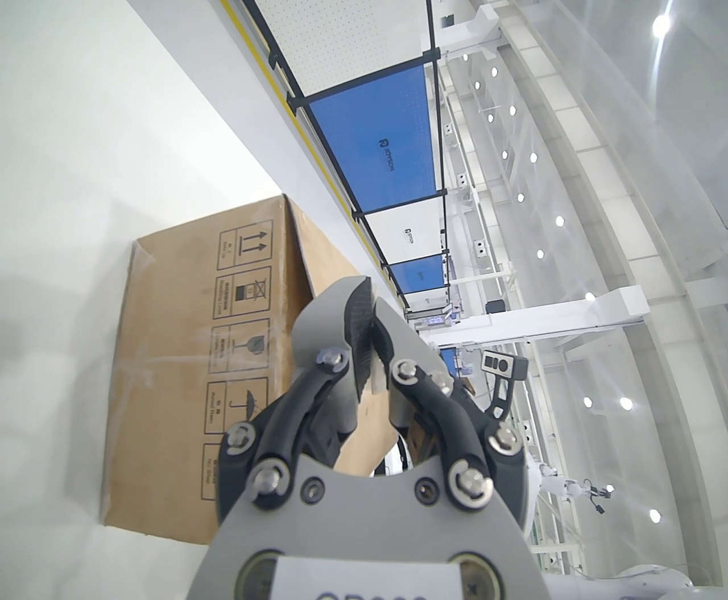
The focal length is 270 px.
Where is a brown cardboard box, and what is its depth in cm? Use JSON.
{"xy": [218, 290], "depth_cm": 19.8}
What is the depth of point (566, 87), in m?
4.674
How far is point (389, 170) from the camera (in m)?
2.741
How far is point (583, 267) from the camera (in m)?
4.854
